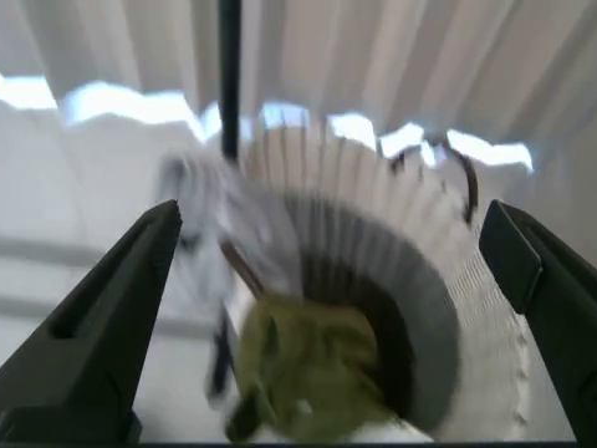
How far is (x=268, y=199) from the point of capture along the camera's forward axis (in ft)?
1.629

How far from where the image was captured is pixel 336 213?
74.8 cm

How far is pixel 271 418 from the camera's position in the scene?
0.398 metres

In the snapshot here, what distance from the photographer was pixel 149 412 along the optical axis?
749mm

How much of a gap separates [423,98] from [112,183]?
93.8 cm

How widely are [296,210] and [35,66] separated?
3.347 ft

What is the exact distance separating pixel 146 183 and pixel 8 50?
0.605 m

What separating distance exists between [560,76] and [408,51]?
1.482ft

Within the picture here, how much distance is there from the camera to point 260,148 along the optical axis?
65.1cm

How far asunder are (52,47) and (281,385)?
3.947ft

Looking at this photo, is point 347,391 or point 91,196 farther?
point 91,196

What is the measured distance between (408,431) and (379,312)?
40.3cm

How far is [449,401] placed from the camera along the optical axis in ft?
1.758

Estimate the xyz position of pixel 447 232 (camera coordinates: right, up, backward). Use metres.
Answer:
(0.220, -0.012, -0.591)

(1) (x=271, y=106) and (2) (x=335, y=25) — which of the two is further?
(1) (x=271, y=106)

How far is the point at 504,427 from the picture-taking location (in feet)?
1.310

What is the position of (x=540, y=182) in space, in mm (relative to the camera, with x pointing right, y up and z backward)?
(715, 123, -1168)

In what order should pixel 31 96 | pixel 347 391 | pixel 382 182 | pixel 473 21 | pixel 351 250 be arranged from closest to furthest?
pixel 347 391, pixel 382 182, pixel 351 250, pixel 473 21, pixel 31 96

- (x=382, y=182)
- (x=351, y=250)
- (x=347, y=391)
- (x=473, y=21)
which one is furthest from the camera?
(x=473, y=21)

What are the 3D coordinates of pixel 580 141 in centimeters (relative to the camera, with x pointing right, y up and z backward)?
(76.3, 22.4, -106.6)

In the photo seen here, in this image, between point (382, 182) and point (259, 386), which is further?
point (382, 182)

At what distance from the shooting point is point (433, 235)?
616 millimetres

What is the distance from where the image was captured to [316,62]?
115.1 cm
